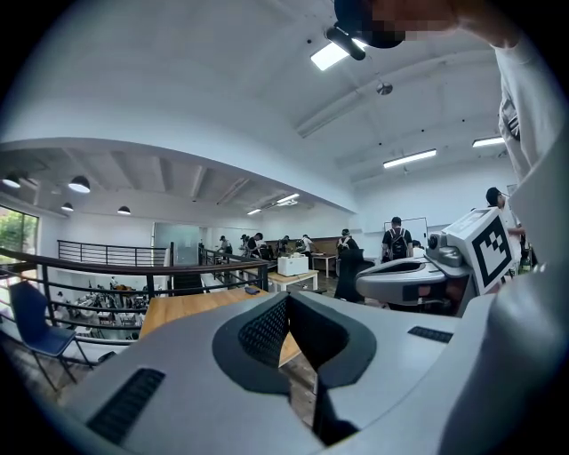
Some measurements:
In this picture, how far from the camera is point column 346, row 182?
Depth: 370.7 centimetres.

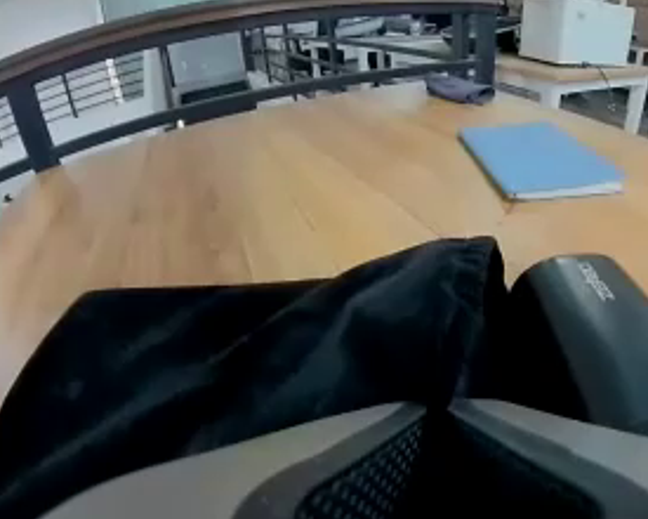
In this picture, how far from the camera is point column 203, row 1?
Depth: 70.0 centimetres.

